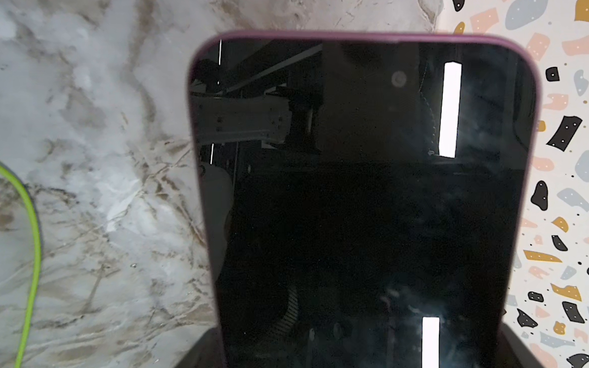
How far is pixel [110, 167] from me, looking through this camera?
I'd say 22.0 centimeters.
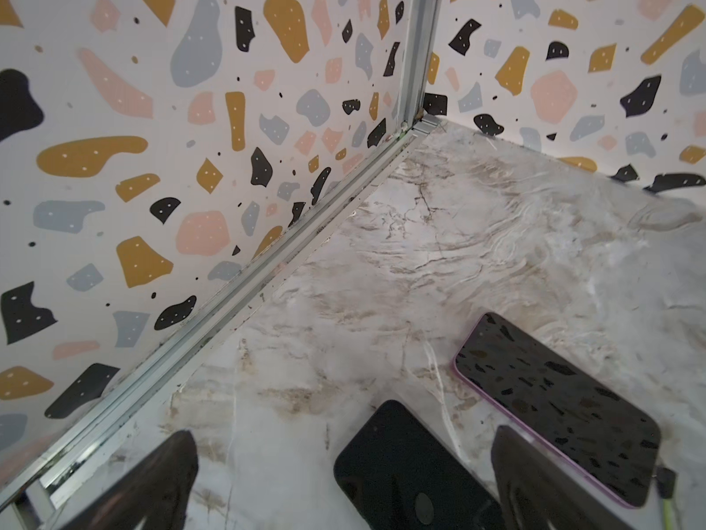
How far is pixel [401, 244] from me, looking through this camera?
I'd say 34.2 centimeters.
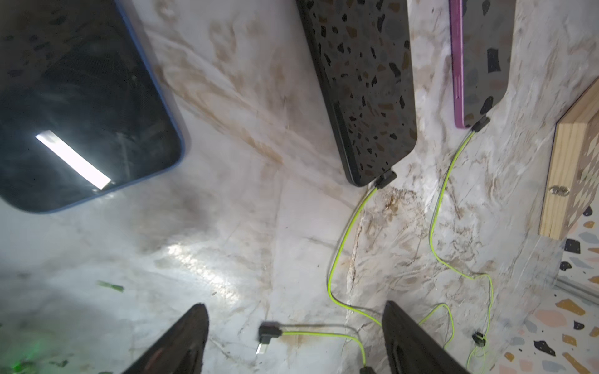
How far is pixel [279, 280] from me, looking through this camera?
I'd say 16.5 centimeters.
